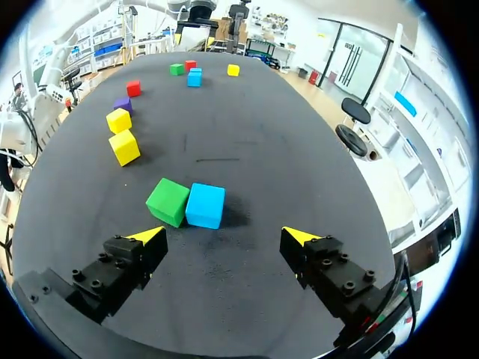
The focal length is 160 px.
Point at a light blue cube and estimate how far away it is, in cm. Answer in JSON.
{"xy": [206, 206], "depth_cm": 12.9}
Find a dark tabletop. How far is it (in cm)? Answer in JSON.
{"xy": [254, 134], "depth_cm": 24.9}
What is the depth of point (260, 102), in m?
0.33
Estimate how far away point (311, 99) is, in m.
2.58
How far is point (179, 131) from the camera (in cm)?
22.7
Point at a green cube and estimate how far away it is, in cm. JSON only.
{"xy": [168, 203], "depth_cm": 12.5}
